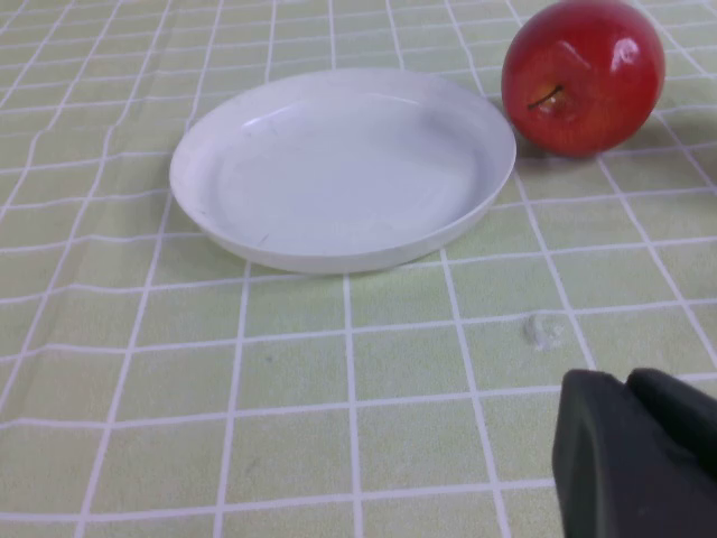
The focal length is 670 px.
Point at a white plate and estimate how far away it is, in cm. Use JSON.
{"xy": [342, 168], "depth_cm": 39.2}
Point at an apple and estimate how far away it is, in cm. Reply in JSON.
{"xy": [583, 75], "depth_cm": 34.2}
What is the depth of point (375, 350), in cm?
29.4
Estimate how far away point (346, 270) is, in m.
0.321
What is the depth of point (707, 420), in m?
0.091
